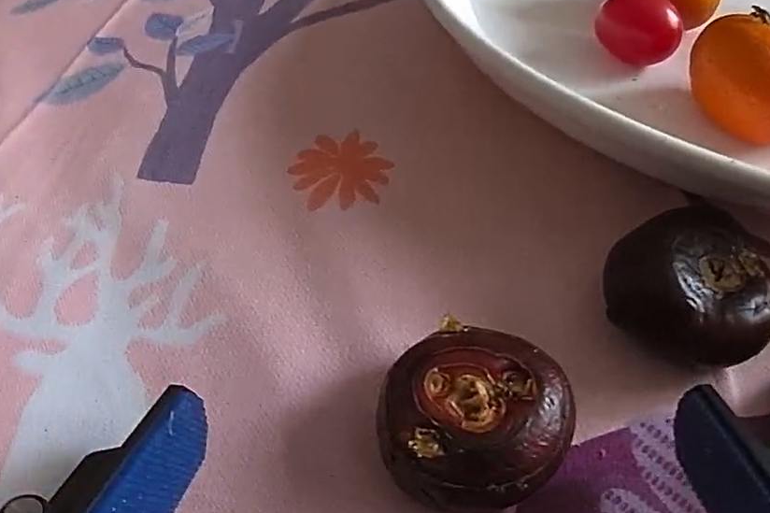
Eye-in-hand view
[request] If you subtract the horizontal image position of the small red tomato near (x=640, y=29) from that of the dark brown fruit near (x=474, y=408), measured from the left edge, is the result positive?
[reply] no
[request] Moving the center of a region of interest from the dark brown fruit near (x=474, y=408) over to the small red tomato near (x=640, y=29), is the horizontal move to the left or right?
[reply] right
[request] With one ping from a sonar on the camera, would it pick up the echo off the small red tomato near (x=640, y=29) after the one off the dark brown fruit near (x=474, y=408)?
[reply] yes
[request] Someone ordered these by distance from the lens, farthest first: the small red tomato near (x=640, y=29), then the dark brown fruit near (x=474, y=408). Is that correct or wrong?
[reply] correct
